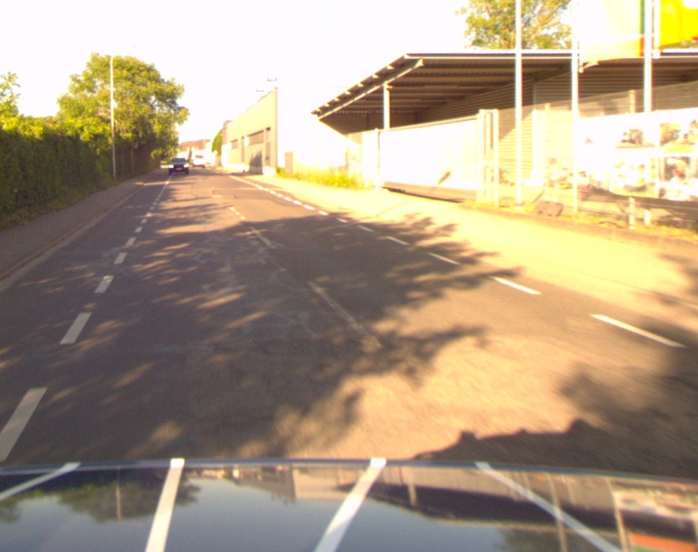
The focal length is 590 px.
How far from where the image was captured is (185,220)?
15.8 metres

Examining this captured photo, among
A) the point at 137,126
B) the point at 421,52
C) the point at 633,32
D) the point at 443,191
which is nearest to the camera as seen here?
the point at 633,32

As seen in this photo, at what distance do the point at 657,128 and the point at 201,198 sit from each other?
15734 mm

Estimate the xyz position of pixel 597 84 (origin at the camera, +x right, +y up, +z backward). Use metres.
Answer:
(11.51, 9.50, -32.26)

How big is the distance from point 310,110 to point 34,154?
35.2 meters

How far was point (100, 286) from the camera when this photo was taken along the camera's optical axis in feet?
24.8

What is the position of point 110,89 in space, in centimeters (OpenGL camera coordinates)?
(-1615, 1246, -3690)

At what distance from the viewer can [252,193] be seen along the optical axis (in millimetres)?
26145

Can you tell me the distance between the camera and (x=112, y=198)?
74.6ft

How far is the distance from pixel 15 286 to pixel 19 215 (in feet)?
24.9

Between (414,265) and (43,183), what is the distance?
11384 mm

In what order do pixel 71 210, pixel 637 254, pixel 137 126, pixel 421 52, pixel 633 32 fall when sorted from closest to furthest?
pixel 637 254 < pixel 633 32 < pixel 71 210 < pixel 421 52 < pixel 137 126

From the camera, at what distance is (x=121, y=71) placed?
37.3 m

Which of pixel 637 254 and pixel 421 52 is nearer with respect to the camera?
pixel 637 254

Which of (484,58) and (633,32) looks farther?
(484,58)

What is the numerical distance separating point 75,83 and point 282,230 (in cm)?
3596

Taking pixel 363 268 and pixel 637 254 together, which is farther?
pixel 637 254

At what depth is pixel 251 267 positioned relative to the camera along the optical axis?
938 cm

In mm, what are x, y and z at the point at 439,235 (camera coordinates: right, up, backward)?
(1841, 990, -14713)

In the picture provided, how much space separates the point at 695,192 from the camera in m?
11.2

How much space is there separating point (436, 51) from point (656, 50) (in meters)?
13.2

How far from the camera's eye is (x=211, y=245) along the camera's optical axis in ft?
37.5

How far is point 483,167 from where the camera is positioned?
17672mm
